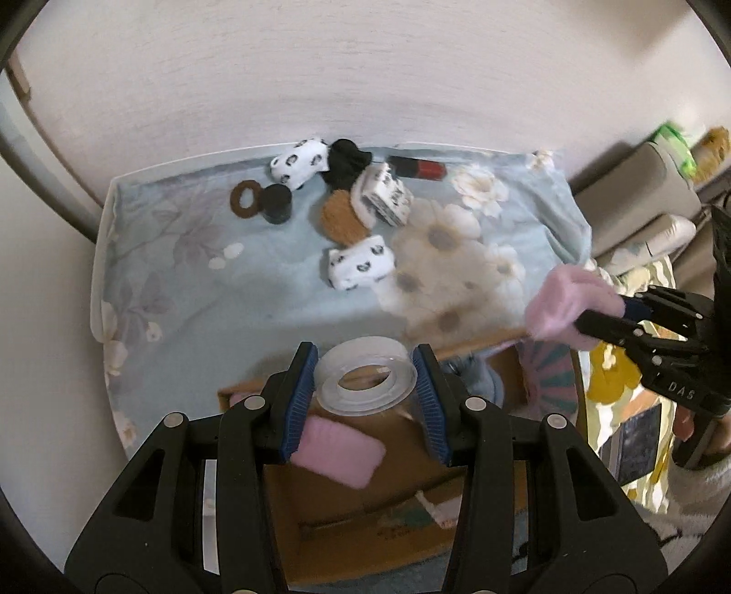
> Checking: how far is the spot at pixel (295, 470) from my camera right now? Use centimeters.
21.9cm
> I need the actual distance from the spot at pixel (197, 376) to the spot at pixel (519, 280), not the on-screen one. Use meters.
0.393m
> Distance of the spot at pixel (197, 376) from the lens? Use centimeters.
22.6cm
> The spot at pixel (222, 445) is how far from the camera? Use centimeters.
5.7cm
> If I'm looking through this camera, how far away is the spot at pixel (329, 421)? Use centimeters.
22.7cm
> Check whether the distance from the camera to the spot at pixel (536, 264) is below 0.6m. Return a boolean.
True
